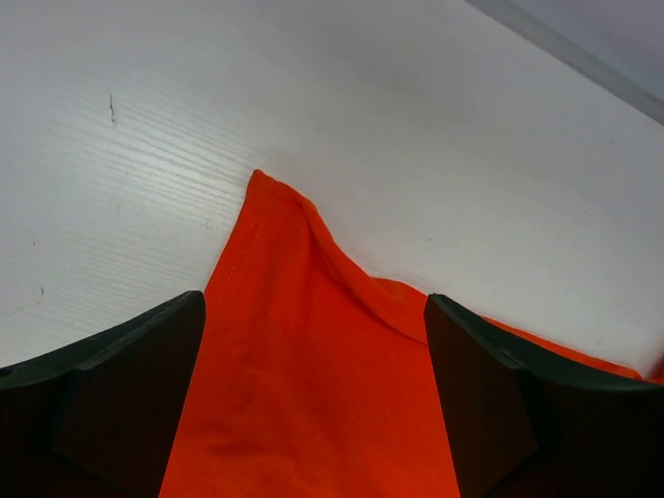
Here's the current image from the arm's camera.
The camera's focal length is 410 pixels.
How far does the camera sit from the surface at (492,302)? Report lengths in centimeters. Somewhere near 32 cm.
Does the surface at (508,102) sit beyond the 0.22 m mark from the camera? yes
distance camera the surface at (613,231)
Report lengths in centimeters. About 36 cm.
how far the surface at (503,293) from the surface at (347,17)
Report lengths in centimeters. About 24 cm apart.
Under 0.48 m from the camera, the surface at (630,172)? yes
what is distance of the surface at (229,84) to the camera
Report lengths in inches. It's roughly 10 in from the lens.
